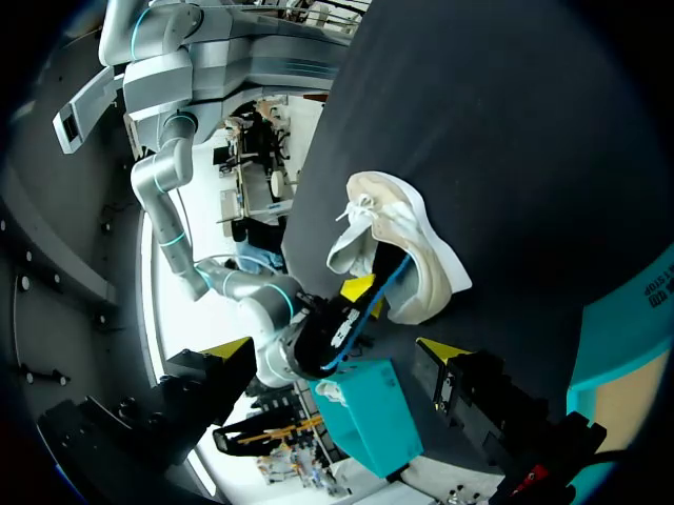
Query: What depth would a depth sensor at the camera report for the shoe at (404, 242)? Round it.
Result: The shoe at (404, 242) has a depth from the camera of 28cm.
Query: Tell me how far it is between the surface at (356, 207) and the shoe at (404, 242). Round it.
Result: The Euclidean distance from the surface at (356, 207) to the shoe at (404, 242) measures 9cm.
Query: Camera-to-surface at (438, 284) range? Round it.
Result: The surface at (438, 284) appears at a camera distance of 26cm.
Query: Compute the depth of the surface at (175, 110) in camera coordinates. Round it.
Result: From the viewpoint of this photo, the surface at (175, 110) is 48cm away.
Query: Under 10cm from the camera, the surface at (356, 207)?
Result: No.
